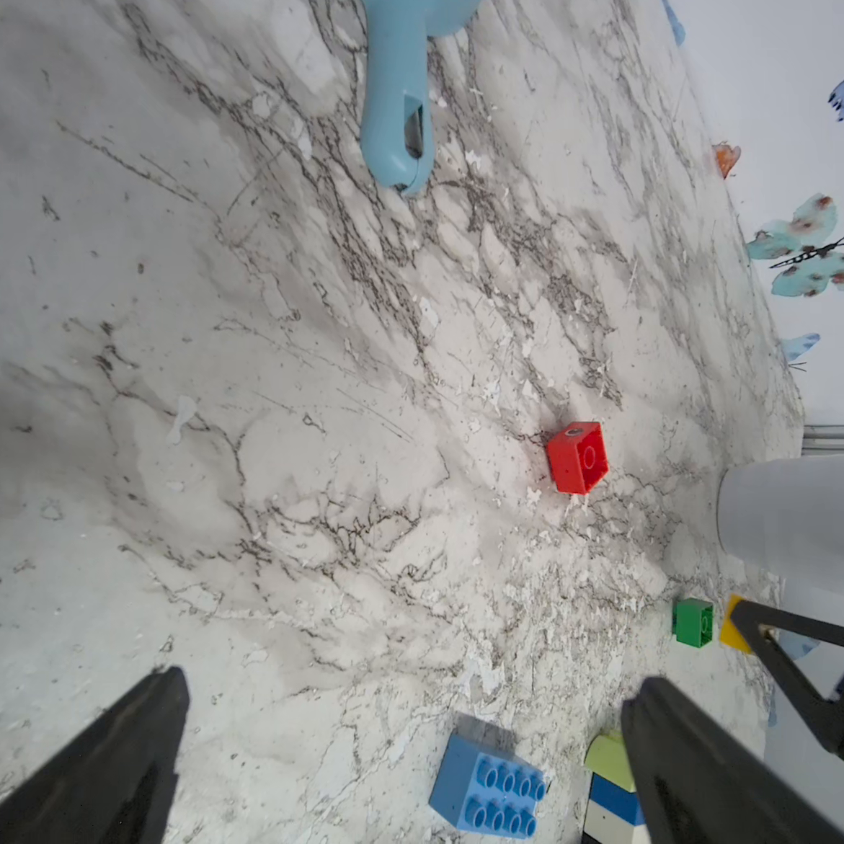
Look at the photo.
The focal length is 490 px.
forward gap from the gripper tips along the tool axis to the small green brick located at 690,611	9 in
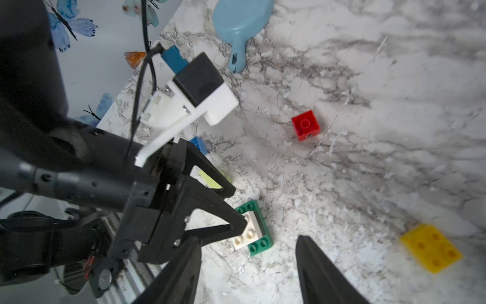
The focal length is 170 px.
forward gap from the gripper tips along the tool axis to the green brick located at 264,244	4 in
